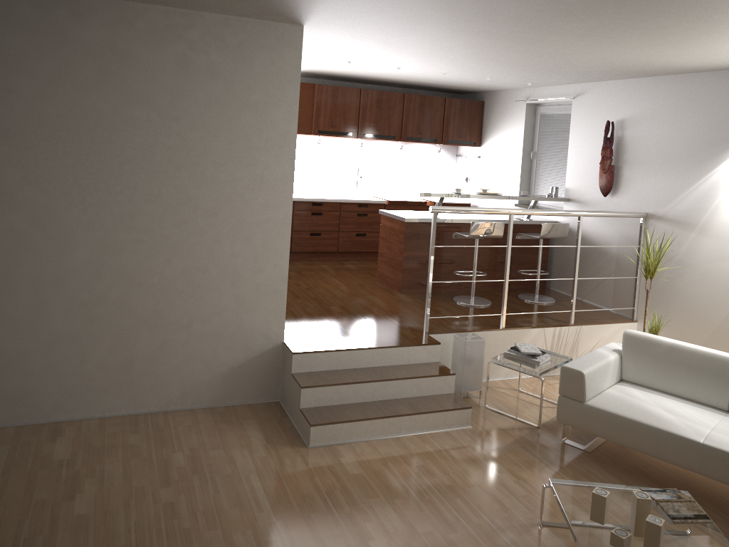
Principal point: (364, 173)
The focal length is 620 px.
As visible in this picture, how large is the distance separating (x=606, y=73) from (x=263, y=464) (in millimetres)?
4571

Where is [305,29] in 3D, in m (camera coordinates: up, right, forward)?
(1.09, -0.44, 4.71)

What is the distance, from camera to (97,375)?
4204mm

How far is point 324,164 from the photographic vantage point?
8.50 metres

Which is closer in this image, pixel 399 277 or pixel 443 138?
pixel 399 277

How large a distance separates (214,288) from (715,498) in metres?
3.44

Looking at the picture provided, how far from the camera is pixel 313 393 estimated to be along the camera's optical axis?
4265mm

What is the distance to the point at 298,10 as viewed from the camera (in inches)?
159

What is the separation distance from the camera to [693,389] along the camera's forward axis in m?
4.19

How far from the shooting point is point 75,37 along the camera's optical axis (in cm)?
401

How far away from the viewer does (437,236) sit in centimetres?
658

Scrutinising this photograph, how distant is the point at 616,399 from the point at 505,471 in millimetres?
902

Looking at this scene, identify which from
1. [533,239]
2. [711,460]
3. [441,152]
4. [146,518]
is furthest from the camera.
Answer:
[441,152]

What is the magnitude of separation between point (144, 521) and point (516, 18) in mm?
3452

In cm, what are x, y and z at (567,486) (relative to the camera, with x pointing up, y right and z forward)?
(-164, 107, 327)

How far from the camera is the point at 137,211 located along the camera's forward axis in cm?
423

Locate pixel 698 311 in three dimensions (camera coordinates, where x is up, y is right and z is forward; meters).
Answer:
(-1.19, 2.89, 5.40)

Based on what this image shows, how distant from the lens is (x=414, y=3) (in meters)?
3.62

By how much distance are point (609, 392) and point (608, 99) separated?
3295mm

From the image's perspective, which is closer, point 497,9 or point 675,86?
point 497,9

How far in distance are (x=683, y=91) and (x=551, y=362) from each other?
2.77 m

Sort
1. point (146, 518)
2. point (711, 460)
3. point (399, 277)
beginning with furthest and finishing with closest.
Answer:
1. point (399, 277)
2. point (711, 460)
3. point (146, 518)
